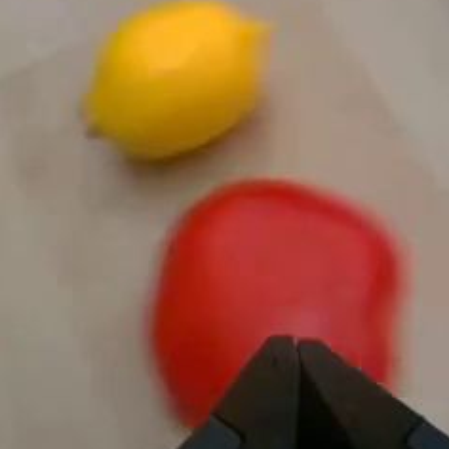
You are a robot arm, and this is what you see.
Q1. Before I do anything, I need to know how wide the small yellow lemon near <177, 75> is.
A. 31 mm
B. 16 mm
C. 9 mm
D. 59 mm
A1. D.

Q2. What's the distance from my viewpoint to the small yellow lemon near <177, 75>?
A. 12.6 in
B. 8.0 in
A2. B.

